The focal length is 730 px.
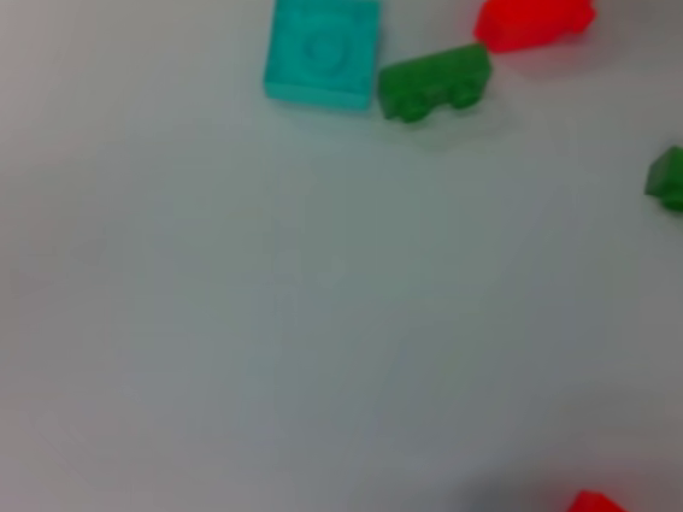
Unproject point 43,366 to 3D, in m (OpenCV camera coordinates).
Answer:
(-0.083, 0.031, 0.205)

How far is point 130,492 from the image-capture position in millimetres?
198

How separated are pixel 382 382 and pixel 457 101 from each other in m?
0.09

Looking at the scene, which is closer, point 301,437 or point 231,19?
point 301,437

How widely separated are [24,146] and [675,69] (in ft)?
0.65

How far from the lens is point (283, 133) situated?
8.74 inches

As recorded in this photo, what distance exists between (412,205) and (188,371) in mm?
81

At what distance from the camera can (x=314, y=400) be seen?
0.20 meters

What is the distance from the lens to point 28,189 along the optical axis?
21.7 centimetres

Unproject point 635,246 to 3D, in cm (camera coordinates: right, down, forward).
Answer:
(8.5, -0.3, 21.4)

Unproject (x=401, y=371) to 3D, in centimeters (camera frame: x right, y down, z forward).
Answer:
(1.7, 3.3, 20.5)

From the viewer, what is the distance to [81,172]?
0.22 metres

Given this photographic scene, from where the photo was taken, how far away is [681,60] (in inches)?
8.96

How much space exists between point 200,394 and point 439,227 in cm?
8.4

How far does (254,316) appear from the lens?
0.21m

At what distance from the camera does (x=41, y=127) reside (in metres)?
0.22

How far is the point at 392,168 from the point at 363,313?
0.04 metres

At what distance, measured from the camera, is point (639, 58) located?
8.97 inches

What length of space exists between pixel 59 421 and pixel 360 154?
11.4cm
